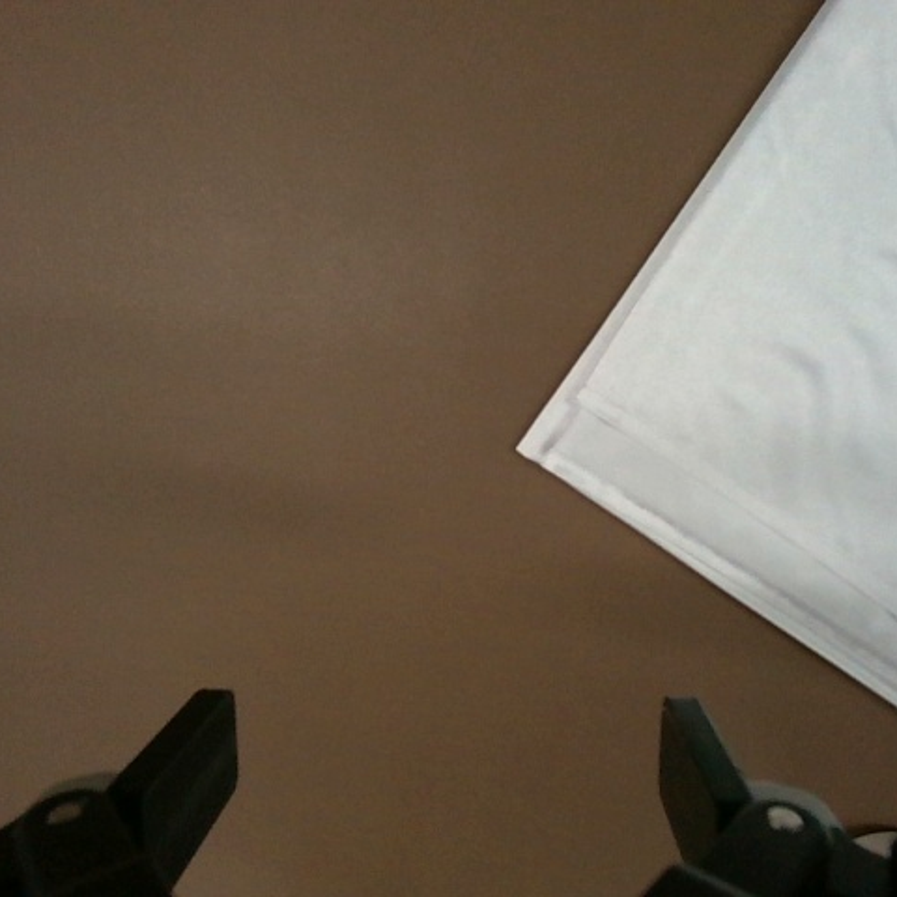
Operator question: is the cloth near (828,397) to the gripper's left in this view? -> no
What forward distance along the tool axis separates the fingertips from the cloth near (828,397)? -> 21.8 cm
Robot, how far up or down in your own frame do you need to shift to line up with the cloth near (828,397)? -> up by 7.4 cm
